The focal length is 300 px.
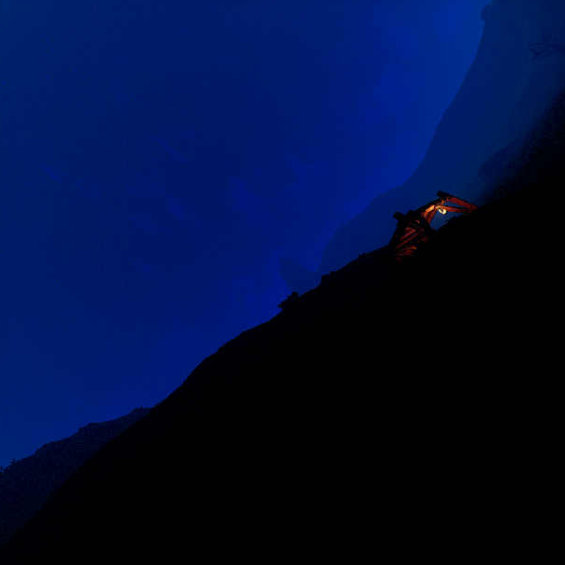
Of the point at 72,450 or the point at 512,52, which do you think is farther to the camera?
the point at 512,52

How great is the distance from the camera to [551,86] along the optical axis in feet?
161

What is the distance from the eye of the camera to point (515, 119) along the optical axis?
5782 cm

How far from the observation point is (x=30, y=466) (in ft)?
84.1

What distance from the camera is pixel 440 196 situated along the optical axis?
14.1 m

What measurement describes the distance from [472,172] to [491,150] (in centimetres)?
556

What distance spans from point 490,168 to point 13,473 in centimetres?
7300

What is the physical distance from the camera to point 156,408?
452 inches

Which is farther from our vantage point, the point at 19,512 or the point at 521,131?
the point at 521,131

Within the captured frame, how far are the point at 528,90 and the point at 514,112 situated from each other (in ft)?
13.8

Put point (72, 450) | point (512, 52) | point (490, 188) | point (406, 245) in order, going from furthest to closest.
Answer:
point (512, 52) > point (490, 188) > point (72, 450) > point (406, 245)

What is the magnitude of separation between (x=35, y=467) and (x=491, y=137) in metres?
96.8

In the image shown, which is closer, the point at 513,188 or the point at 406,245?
the point at 406,245

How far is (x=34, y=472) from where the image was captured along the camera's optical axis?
2477cm

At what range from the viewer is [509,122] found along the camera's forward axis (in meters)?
60.2

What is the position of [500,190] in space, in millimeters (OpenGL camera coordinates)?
(14491, 6063, -19673)

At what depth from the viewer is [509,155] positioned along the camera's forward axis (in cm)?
4466

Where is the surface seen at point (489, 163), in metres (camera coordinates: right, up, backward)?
(35.20, 20.25, -50.45)

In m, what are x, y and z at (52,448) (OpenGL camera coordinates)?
(-21.65, -15.67, -28.04)

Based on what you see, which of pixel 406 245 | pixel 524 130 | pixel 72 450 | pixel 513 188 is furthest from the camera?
pixel 524 130

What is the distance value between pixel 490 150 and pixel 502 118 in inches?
326

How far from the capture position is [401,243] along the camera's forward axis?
13832 millimetres

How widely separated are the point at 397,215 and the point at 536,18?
252 ft
